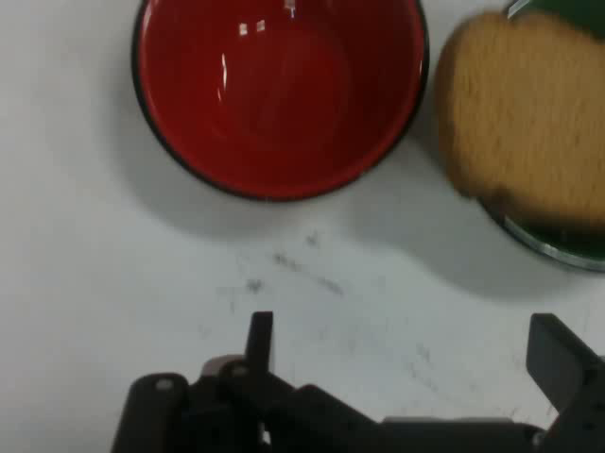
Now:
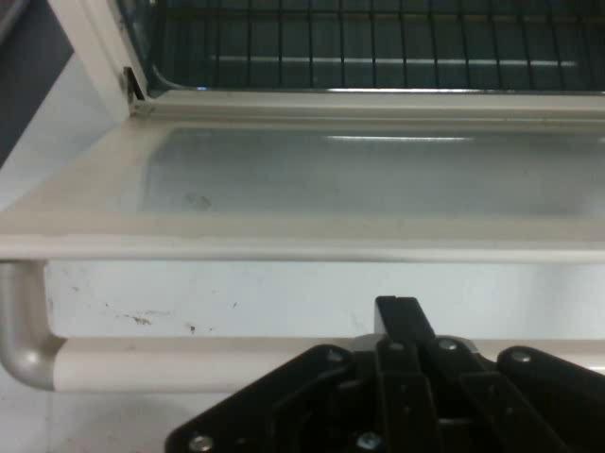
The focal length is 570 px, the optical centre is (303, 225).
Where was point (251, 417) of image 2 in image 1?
on the gripper
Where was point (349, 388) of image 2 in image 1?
moved
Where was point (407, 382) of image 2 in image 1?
on the gripper
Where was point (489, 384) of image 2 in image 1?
on the gripper
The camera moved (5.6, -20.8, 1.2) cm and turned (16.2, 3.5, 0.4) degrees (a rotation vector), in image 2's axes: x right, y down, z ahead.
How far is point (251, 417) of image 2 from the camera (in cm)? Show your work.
Match in image 1: it moves with the camera, so can't triangulate
Depth ≈ 11.0 cm
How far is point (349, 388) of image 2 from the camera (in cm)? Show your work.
Match in image 1: it moved, so can't triangulate
Depth ≈ 12.7 cm
